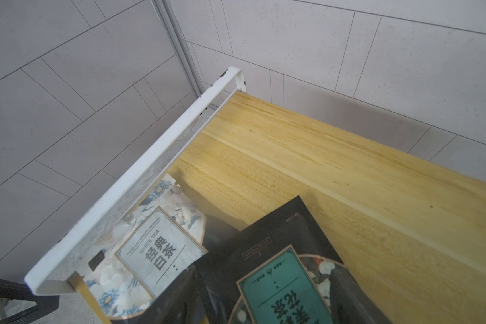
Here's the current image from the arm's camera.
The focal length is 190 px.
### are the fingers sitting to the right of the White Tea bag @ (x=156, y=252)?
Yes.

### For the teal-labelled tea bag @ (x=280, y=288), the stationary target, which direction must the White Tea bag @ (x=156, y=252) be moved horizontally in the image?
Right.

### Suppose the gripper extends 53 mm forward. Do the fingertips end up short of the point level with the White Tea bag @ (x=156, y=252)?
No.

